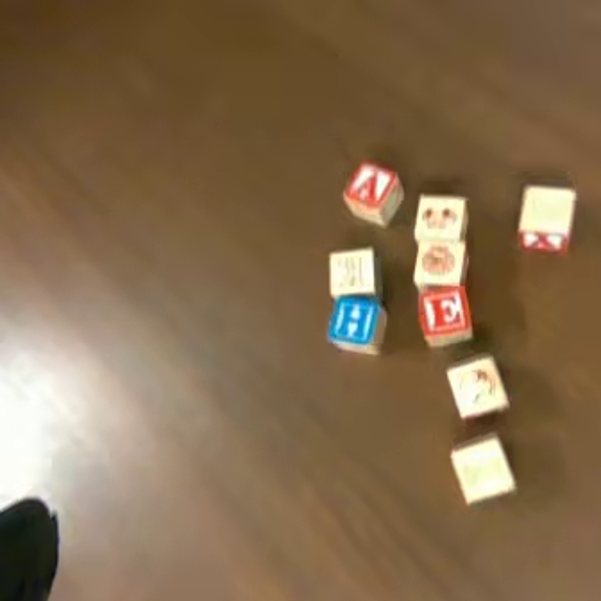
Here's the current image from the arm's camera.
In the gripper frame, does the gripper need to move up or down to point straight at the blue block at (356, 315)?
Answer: It's down.
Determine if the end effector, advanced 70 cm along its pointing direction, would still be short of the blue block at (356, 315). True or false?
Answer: false
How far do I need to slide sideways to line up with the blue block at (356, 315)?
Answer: Probably 0.5 in to the right.
